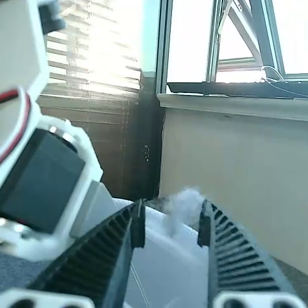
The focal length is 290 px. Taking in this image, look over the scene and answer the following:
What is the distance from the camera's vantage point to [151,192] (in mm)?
742

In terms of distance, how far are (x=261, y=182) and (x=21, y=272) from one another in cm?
41.0

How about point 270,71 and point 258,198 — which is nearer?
point 258,198

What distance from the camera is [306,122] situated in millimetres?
419

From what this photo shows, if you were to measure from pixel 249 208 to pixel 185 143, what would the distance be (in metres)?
0.20

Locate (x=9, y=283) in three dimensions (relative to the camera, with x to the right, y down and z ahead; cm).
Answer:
(-19.8, 17.8, 40.9)

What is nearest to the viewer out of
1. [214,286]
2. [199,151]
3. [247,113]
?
[214,286]

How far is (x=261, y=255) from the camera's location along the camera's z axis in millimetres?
91

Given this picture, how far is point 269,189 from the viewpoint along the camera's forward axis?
493mm

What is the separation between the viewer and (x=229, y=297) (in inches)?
2.92

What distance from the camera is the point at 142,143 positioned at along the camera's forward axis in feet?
2.30

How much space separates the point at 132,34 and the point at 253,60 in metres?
0.53

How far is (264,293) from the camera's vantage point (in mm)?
76

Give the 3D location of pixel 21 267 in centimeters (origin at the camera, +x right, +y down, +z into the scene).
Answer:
(-19.9, 17.1, 44.7)

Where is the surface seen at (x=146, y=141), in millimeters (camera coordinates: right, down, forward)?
(-19, -30, 704)

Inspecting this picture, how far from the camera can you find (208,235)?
4.12 inches

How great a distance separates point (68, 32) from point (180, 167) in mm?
367

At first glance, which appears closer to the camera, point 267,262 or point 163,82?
point 267,262

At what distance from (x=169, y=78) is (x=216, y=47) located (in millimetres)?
162

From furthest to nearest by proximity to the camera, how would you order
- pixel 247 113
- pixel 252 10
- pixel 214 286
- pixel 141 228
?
pixel 252 10 > pixel 247 113 > pixel 141 228 > pixel 214 286

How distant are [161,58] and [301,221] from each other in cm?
45.5

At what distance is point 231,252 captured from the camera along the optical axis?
0.306 feet
